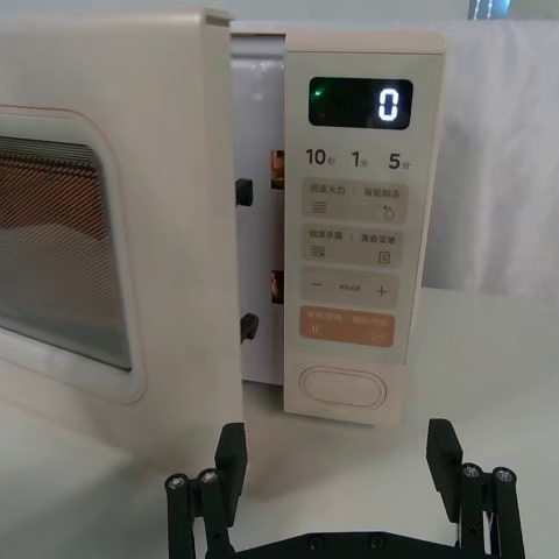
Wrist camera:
Q1. How long is the orange key at (x=345, y=325) physically? In inches, please.
A1. approx. 2.3 inches

Q2. For the log: distance between the control panel at (x=356, y=233) and the orange key at (x=345, y=325)? In inches, please.
A2. approx. 2.4 inches

